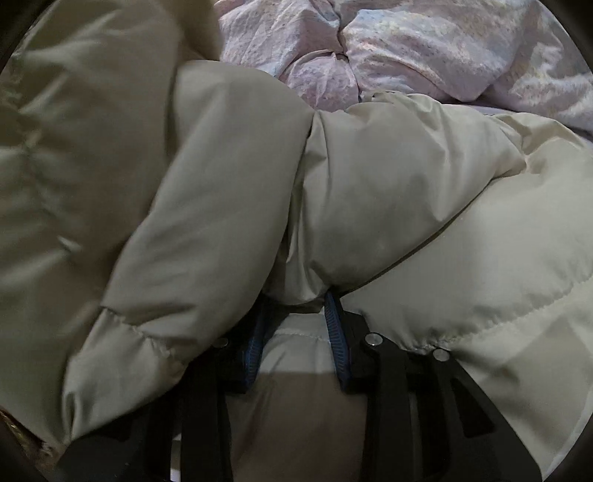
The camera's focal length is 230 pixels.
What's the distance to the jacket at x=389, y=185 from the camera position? 9.2 cm
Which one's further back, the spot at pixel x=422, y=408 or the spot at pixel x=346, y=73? the spot at pixel x=346, y=73
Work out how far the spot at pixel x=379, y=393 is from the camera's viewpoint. 5.2 cm
